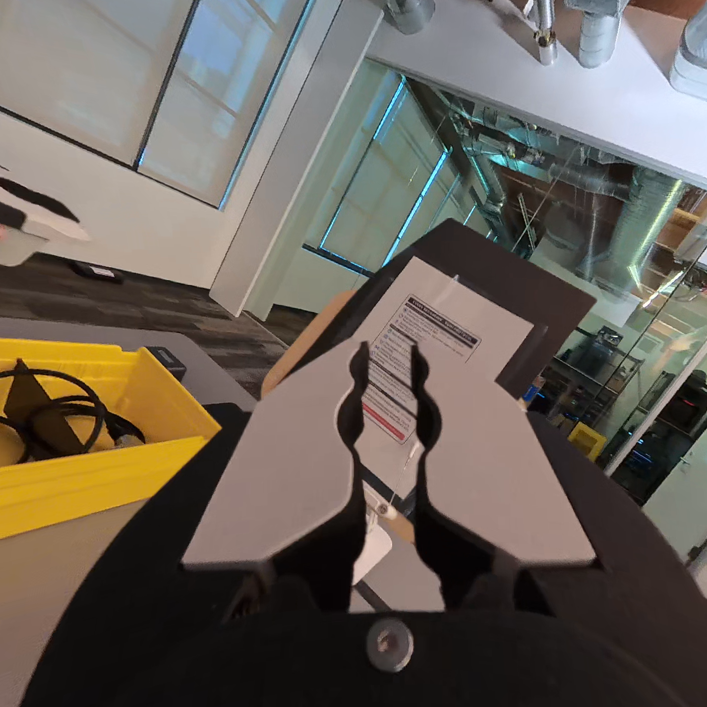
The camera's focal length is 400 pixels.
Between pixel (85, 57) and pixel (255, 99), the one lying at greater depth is pixel (255, 99).
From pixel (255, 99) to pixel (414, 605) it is 3.69 m.
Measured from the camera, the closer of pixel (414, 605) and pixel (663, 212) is pixel (414, 605).
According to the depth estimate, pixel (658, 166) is 2.29 m from the camera.
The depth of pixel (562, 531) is 0.06 m.
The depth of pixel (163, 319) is 2.90 m.
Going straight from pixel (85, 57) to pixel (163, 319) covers 1.50 m.
